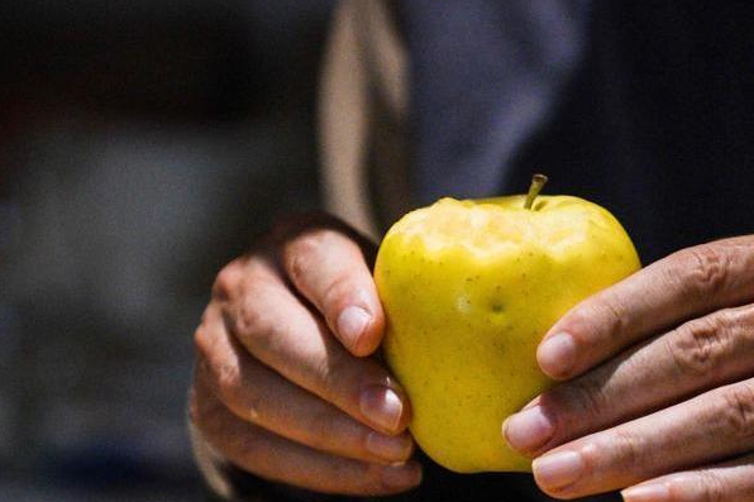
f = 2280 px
Could you tell me how long the yellow apple is in the real world? Answer in a sentence.
In real life, the yellow apple is about 9.0 cm long.
What's the camera's distance to the yellow apple? Answer in a sentence.
Judging by eye, the yellow apple is 69.3 cm from the camera.
